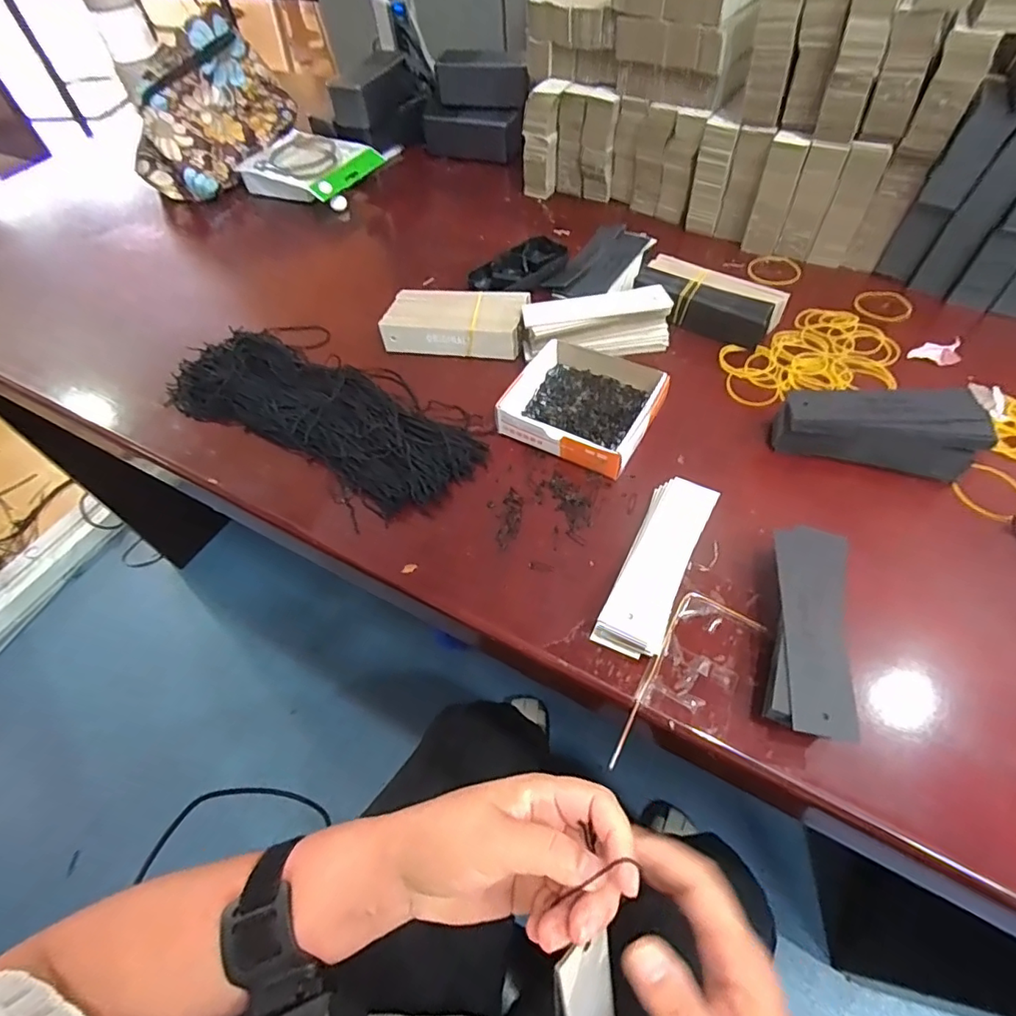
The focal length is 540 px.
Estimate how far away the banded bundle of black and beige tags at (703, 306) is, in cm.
50.9
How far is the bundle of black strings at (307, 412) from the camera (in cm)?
46.9
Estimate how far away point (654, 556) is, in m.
0.344
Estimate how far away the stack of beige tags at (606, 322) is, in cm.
49.0
